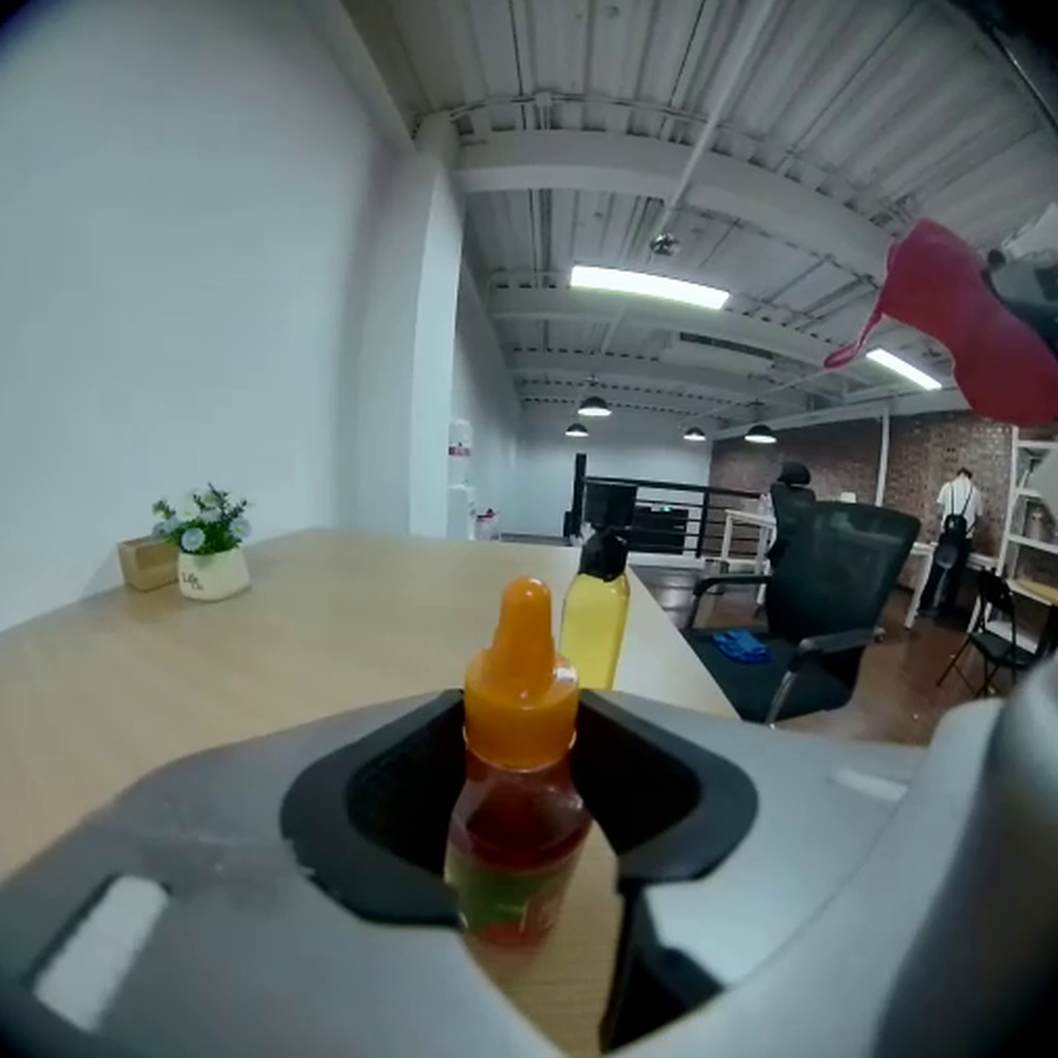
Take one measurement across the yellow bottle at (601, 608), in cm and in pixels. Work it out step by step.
True size ~ 4.1 cm
Endpoints: (564, 601), (627, 614)
Apparent size = sqrt((627 - 564)**2 + (614 - 601)**2) = 64 px
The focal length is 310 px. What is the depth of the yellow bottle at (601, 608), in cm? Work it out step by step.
Distance = focal length * true size / apparent size = 310 * 4.1 / 64 = 19.9 cm
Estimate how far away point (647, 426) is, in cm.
424.1
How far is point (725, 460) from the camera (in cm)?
415.5
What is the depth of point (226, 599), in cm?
39.2
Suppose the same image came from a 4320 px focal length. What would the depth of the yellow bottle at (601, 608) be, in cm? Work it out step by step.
Distance = focal length * true size / apparent size = 4320 * 4.1 / 64 = 276.8 cm
